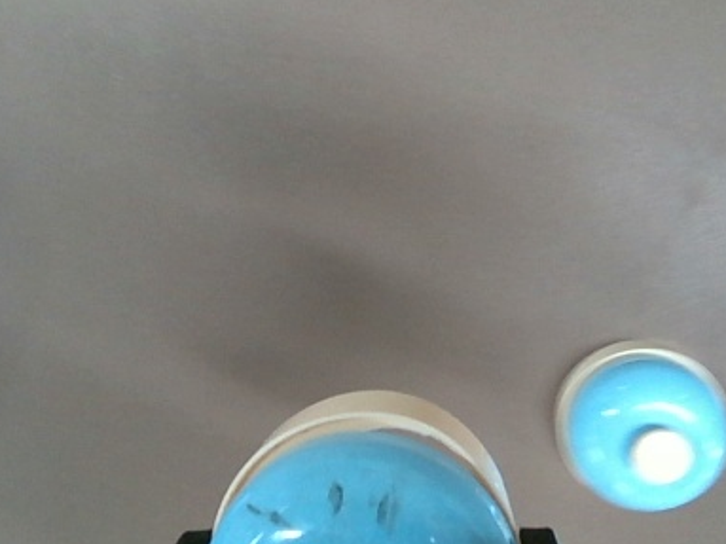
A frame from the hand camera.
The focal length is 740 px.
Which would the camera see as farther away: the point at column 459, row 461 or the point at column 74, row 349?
point at column 74, row 349
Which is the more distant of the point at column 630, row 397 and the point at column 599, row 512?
point at column 599, row 512
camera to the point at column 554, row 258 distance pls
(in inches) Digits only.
11.3
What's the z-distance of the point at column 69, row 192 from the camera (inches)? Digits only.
13.0
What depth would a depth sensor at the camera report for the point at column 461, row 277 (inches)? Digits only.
11.6
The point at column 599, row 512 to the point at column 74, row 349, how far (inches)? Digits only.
9.5
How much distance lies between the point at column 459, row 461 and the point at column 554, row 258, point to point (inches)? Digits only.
6.8
